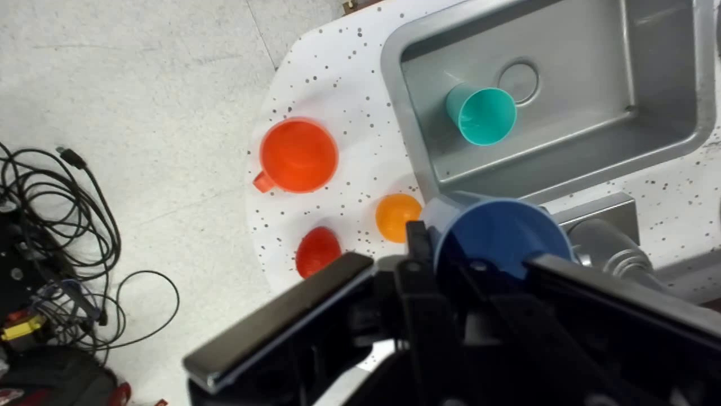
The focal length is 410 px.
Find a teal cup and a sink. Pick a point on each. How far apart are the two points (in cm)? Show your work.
Teal cup: at (487, 115), depth ≈ 36.4 cm
Sink: at (581, 62), depth ≈ 39.4 cm
Difference across the image ≈ 11.4 cm
Depth difference = 39.4 − 36.4 = 3.0 cm
Straight-line distance = √(difference across the image² + depth difference²) = √(11.4² + 3.0²) = 11.8 cm
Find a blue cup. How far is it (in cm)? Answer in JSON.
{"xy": [507, 226], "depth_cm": 18.0}
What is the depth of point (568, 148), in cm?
39.7
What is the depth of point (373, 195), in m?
0.37
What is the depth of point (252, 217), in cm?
37.3
